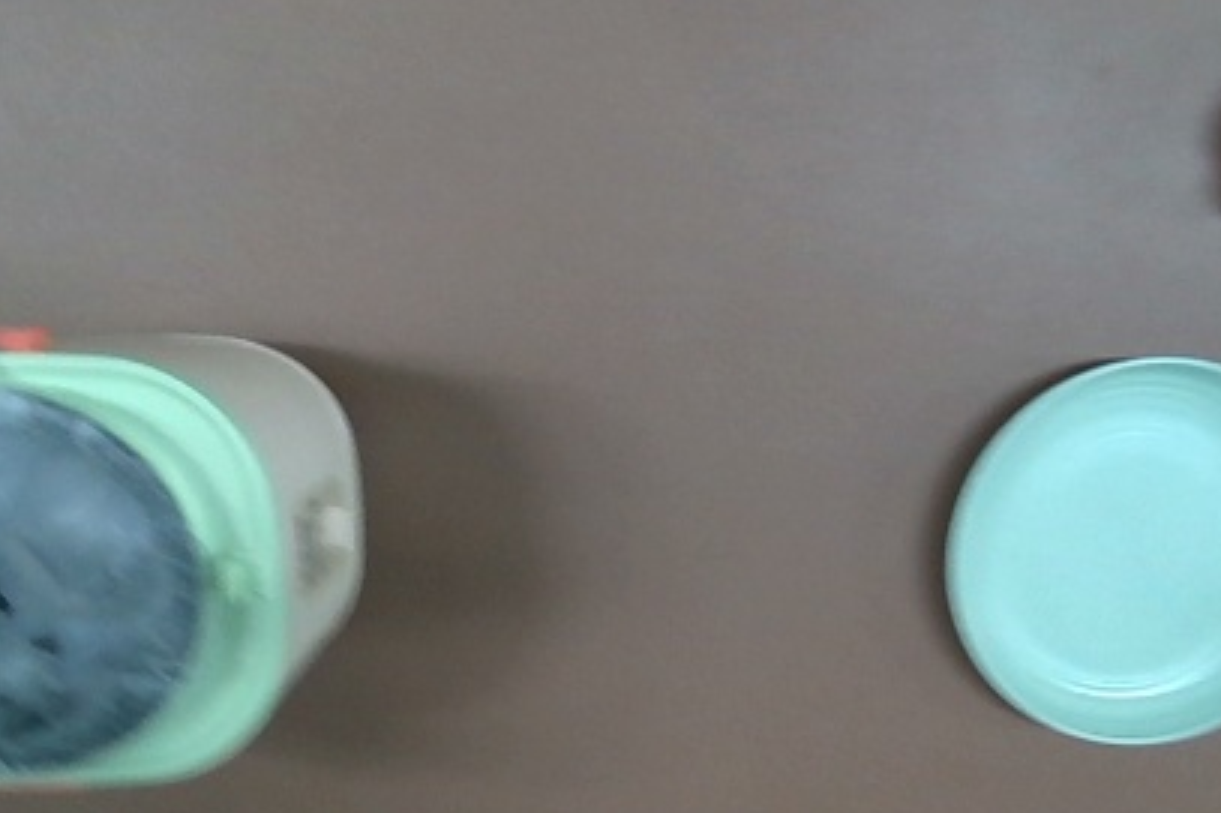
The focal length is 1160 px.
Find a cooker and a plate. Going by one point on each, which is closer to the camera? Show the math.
Cooker: at (55, 559), depth ~ 39.5 cm
Plate: at (1153, 547), depth ~ 58.7 cm
Compare the depths: 39.5 < 58.7
Closer: cooker
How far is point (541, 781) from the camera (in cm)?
61.1
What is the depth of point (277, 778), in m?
0.606
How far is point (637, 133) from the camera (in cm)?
54.9
